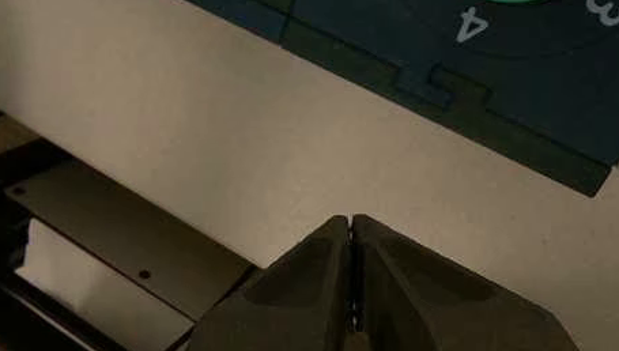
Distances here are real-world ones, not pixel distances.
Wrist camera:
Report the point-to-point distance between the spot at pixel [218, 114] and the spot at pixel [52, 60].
About 4.5 in
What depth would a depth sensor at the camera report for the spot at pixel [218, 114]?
About 11.8 in
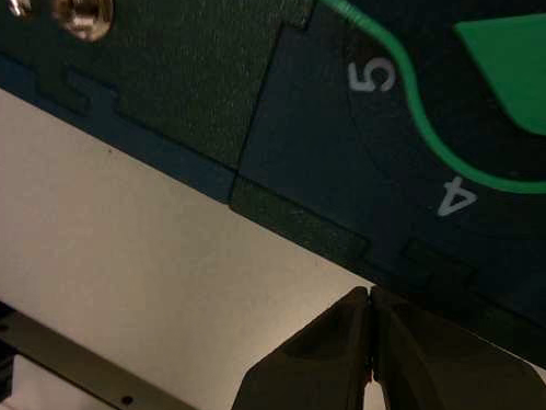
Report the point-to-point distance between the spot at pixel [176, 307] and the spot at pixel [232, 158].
About 6.5 in
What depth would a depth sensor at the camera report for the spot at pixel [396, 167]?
About 3.9 in
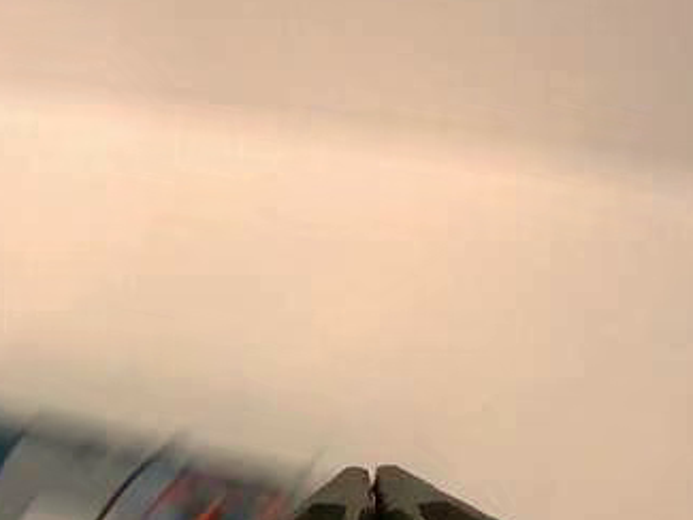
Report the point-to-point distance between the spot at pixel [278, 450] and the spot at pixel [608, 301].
About 9.6 in
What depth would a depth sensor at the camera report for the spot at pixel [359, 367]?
About 23.5 in
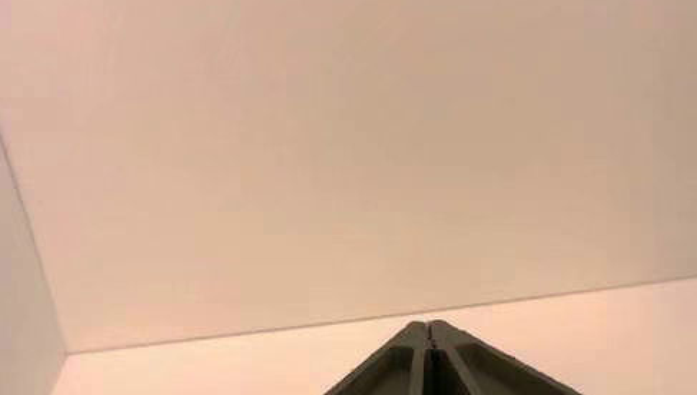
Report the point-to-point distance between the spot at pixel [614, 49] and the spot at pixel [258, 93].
About 15.2 in
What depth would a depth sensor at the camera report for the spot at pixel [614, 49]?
About 26.3 in
